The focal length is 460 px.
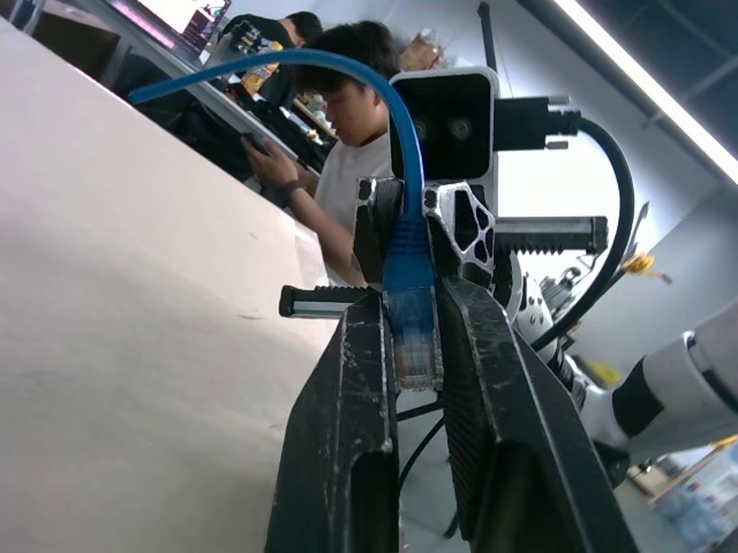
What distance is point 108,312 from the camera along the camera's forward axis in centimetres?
24.7

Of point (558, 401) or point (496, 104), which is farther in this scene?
point (496, 104)

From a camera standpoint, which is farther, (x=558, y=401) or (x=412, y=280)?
(x=412, y=280)

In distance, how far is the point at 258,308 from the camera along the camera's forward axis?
36.8 cm

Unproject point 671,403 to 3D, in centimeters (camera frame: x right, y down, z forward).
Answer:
(19.3, 8.0, 28.7)

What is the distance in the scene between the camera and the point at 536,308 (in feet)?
0.917

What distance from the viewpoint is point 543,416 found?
60mm

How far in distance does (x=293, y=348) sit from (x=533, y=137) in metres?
0.238

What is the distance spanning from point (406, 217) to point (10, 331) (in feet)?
0.641

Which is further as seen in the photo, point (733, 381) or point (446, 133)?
point (733, 381)

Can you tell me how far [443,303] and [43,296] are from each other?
0.223 metres

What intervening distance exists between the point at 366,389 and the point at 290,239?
20.66 inches

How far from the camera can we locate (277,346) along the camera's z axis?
1.122 feet

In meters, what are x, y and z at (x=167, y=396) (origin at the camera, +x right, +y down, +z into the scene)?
(-0.103, 0.061, 0.230)

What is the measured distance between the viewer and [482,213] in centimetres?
12.9

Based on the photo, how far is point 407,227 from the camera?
0.097 meters

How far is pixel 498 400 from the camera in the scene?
0.202ft
